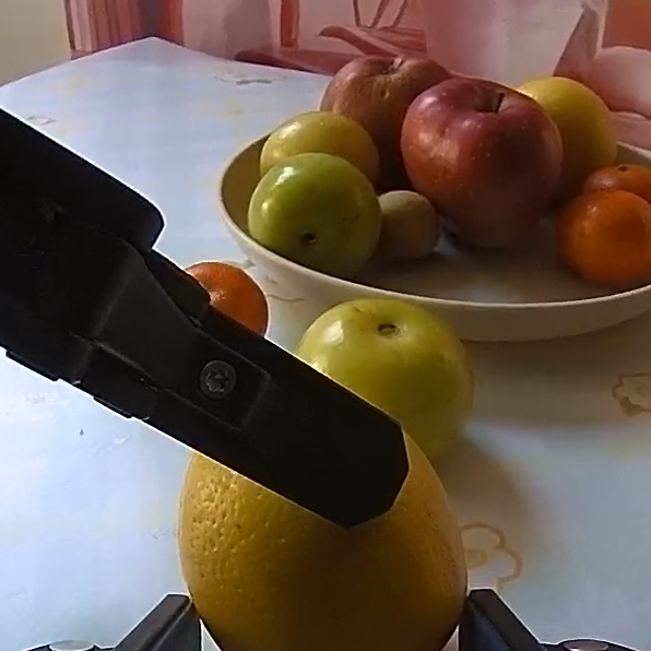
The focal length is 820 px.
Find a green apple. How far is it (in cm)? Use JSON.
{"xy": [388, 351], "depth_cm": 19.6}
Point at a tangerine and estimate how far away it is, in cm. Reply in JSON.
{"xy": [637, 178], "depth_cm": 29.8}
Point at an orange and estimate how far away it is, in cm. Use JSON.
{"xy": [606, 233], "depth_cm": 27.1}
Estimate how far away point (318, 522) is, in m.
0.119
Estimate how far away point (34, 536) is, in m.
0.204
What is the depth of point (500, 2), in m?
0.526
